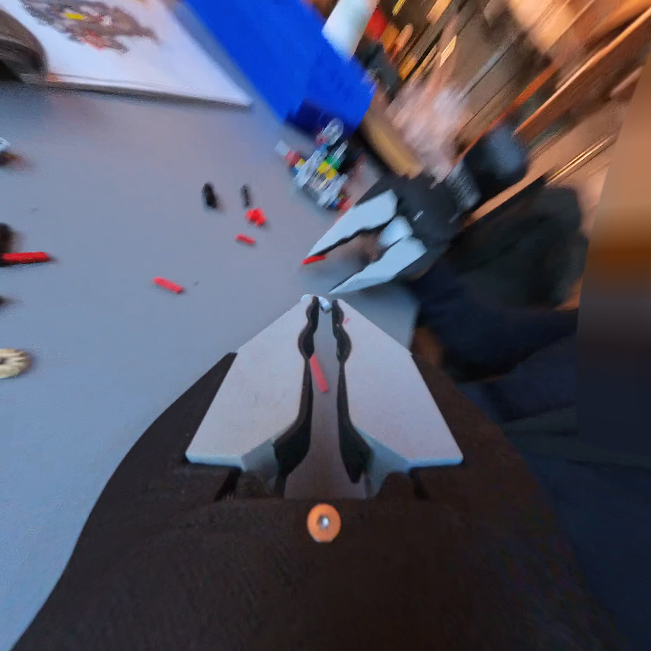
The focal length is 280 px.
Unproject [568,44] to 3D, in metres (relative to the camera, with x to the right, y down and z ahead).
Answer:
(3.599, -4.157, 4.159)

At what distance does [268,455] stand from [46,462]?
10.5 cm

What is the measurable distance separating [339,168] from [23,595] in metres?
0.52

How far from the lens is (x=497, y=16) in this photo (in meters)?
4.43

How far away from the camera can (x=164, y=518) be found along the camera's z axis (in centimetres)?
5.4

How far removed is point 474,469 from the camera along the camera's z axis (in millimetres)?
62

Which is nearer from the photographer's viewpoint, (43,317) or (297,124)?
(43,317)

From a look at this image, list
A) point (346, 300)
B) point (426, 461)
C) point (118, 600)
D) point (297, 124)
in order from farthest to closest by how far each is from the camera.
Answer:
point (297, 124) → point (346, 300) → point (426, 461) → point (118, 600)

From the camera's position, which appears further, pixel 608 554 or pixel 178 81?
pixel 178 81

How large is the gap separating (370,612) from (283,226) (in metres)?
0.30

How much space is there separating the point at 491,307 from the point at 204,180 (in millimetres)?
398

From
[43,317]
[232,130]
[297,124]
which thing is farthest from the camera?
[297,124]

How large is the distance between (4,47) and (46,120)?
0.04 metres

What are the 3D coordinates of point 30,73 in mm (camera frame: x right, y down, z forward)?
(-196, -168, 189)

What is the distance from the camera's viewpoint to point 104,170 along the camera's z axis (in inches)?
7.62

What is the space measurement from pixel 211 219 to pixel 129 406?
0.530ft

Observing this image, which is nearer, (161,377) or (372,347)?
(372,347)

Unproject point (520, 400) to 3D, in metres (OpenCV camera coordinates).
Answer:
(0.182, 0.070, 0.261)

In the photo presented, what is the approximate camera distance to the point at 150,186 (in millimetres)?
212

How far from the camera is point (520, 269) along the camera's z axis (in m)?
1.10

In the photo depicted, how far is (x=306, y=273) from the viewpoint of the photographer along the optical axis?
0.918 ft

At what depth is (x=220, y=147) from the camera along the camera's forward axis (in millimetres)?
297

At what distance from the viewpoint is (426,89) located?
2.760 ft
